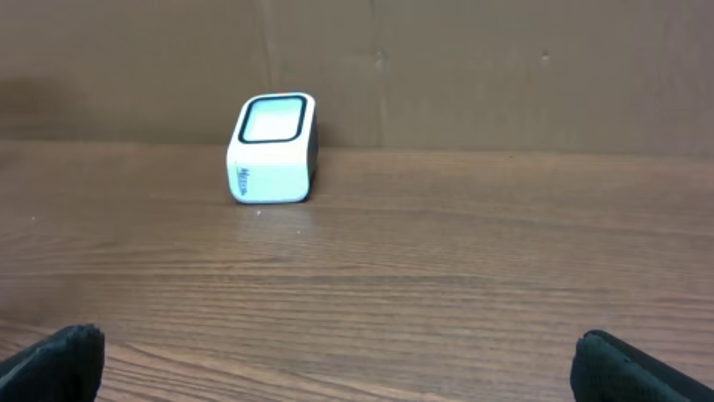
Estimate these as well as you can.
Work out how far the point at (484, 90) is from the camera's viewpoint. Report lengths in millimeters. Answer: 584 millimeters
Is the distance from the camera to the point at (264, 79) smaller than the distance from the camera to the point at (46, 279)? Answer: no
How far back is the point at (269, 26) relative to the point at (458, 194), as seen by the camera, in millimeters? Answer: 93 millimeters
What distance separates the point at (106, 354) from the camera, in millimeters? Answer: 359 millimeters
